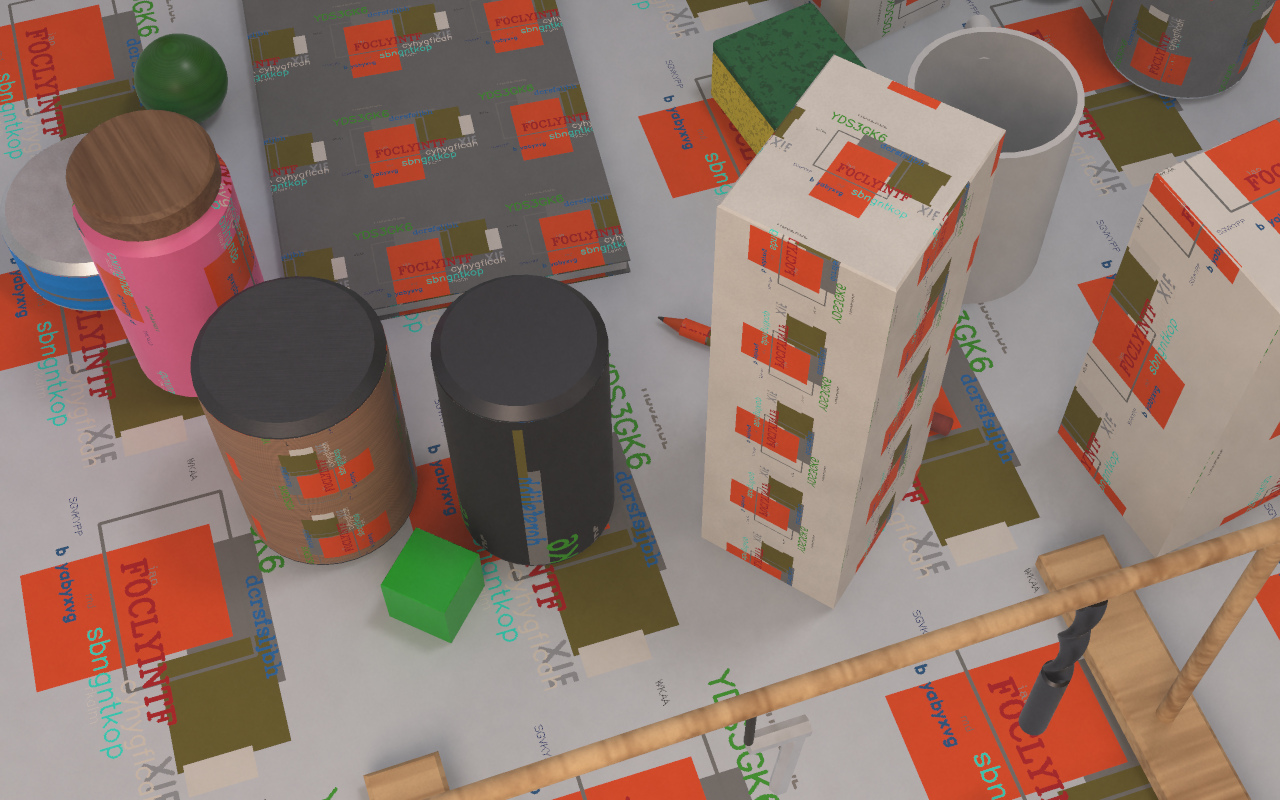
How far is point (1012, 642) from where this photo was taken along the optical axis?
2.308 ft

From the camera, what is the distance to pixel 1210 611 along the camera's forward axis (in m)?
0.710

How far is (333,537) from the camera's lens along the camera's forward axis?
70.1 cm

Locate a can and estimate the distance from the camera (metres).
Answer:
(307, 417), 0.634 metres

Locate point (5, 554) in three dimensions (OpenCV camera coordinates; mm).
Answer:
(-268, 65, 729)

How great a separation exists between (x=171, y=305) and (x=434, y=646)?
176mm

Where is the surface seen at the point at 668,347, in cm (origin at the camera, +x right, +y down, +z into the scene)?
(1.3, -2.4, 78.3)

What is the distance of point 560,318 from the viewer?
64.3 centimetres

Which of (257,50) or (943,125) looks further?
(257,50)

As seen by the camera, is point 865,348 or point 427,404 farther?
point 427,404

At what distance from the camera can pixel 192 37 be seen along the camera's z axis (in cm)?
83.5

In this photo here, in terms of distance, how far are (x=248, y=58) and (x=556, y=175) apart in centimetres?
18.2

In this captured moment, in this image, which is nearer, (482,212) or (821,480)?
(821,480)

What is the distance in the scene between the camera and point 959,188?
0.546m

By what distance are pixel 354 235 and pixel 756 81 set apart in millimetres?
203

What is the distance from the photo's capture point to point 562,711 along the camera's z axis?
2.260ft

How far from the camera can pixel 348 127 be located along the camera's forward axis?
842mm

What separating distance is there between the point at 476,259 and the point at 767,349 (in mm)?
245
